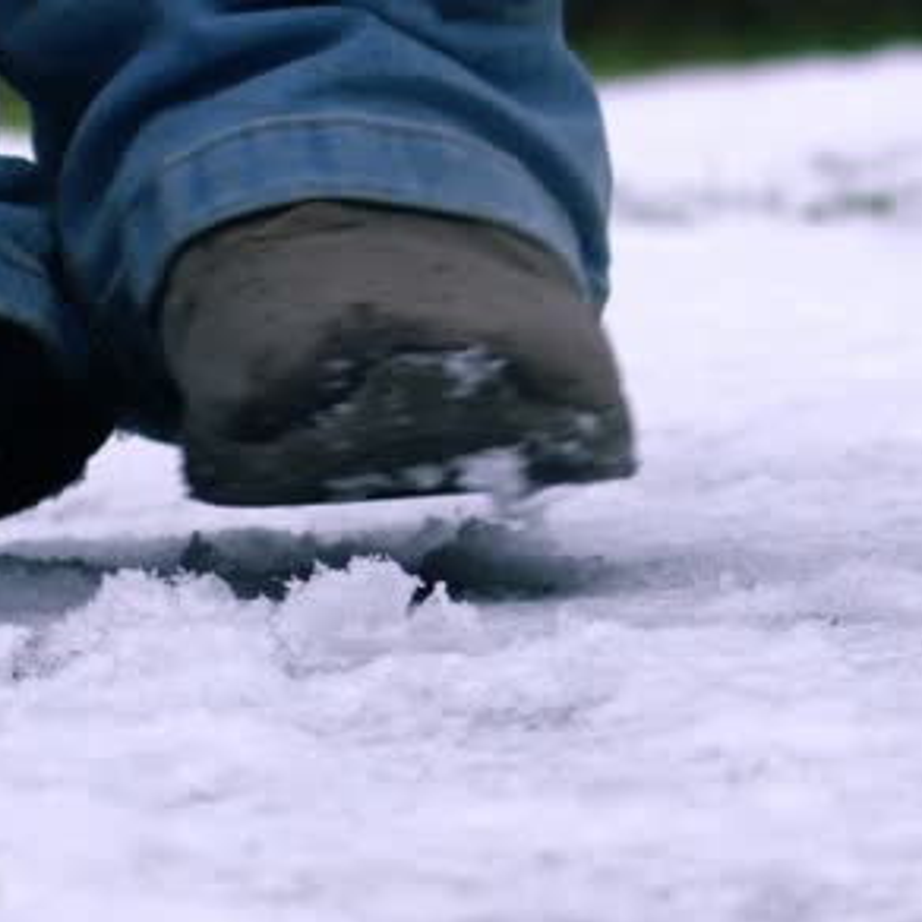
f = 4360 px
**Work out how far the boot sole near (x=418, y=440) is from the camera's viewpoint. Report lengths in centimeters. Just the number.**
108

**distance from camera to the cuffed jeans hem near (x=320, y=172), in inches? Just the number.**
44

